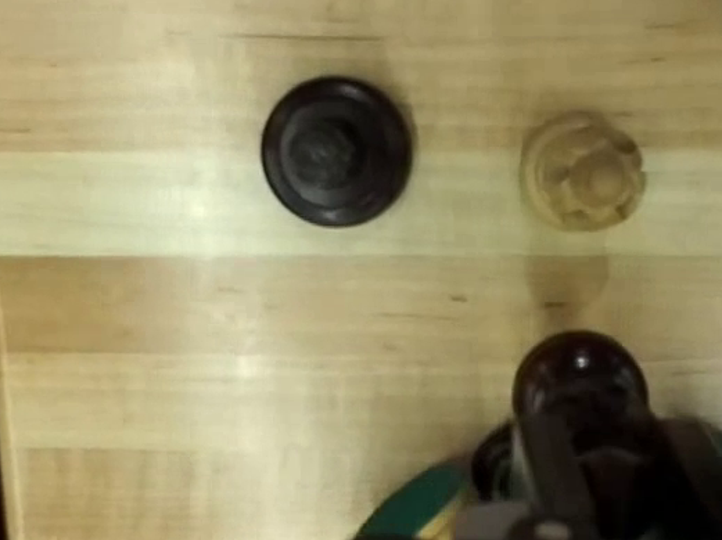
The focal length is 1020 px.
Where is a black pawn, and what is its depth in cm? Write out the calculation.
Position in the image: (338, 153)
Edge pixels: (259, 152), (413, 152)
Apparent size = 413 - 259 = 154 px
Real size: about 3.6 cm
Depth = focal length * real size / apparent size = 1020 * 3.6 / 154 = 23.8 cm
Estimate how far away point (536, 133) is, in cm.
24.3
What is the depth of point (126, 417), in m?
0.271
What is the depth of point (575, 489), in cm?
14.1
